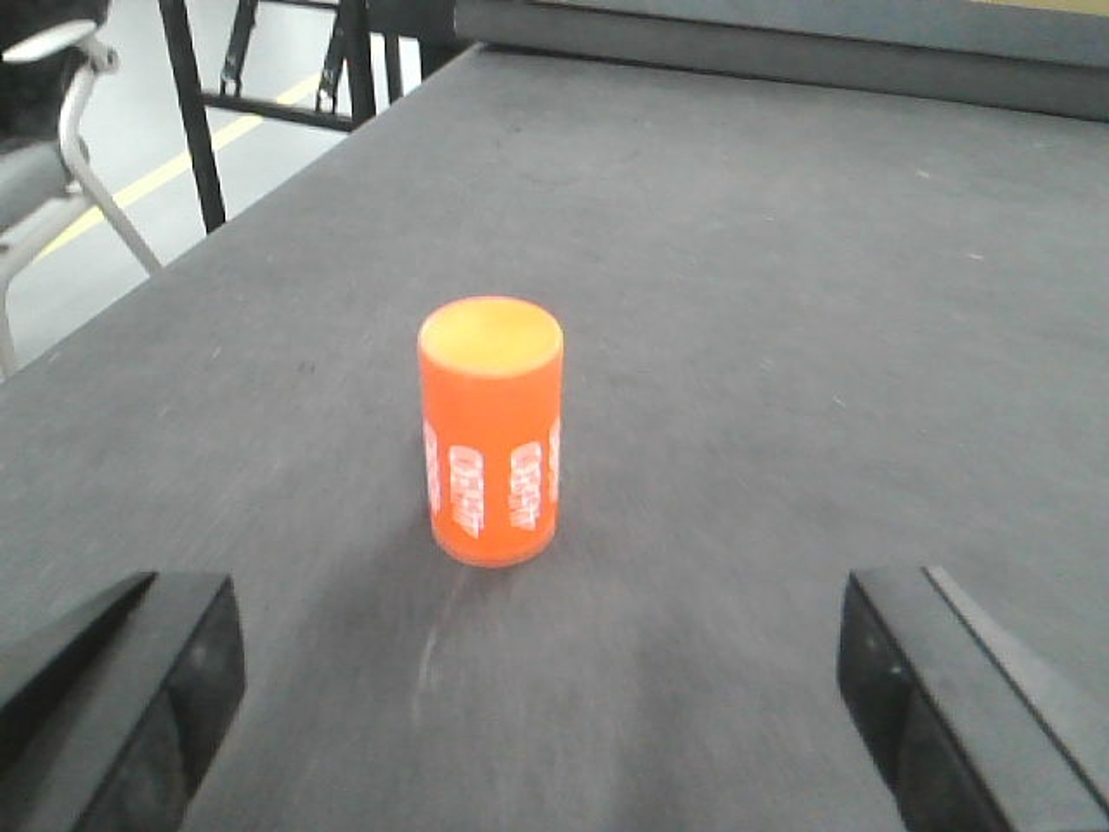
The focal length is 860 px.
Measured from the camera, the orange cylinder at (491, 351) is 243 millimeters away.
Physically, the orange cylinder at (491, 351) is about 86 millimeters in length.
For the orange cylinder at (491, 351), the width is 41 millimeters.
